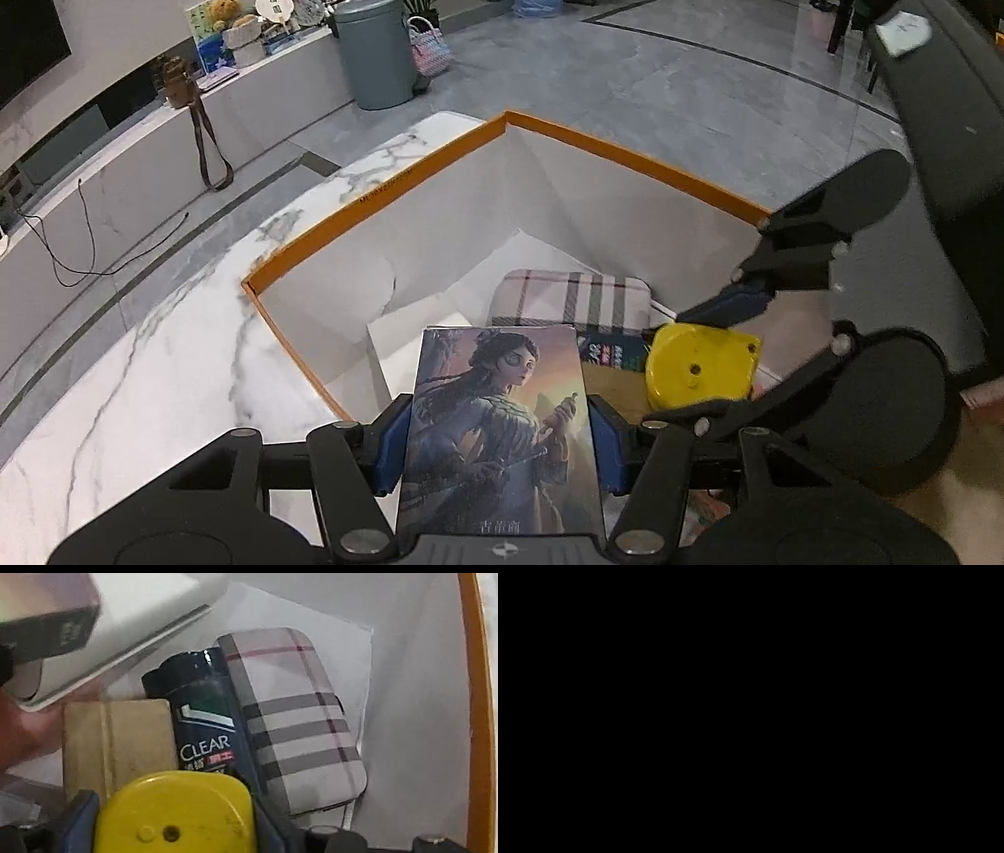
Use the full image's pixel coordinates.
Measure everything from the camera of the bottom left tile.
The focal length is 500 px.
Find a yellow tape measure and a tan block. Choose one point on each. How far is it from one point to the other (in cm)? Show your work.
Yellow tape measure: pixel (179, 852), depth ≈ 12.4 cm
Tan block: pixel (119, 740), depth ≈ 18.7 cm
Difference in the image plane ≈ 3.2 cm
Depth difference = 18.7 - 12.4 = 6.3 cm
Total distance = sqrt(difference in the image plane^2 + depth difference^2) = sqrt(3.2^2 + 6.3^2) = 7.1 cm
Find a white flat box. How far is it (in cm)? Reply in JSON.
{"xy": [146, 601], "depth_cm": 22.7}
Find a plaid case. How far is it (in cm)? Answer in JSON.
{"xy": [291, 706], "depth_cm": 25.2}
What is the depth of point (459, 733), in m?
0.17
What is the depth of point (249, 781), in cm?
21.5
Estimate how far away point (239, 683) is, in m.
0.25
